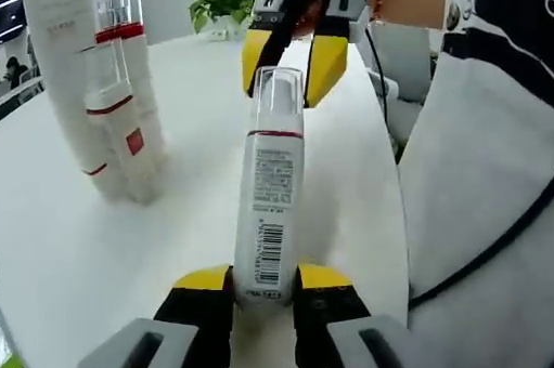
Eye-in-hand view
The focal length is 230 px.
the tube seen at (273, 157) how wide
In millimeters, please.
27

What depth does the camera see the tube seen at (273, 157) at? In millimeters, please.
103

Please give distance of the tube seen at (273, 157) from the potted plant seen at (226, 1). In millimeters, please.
1053

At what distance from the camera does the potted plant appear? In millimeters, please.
851

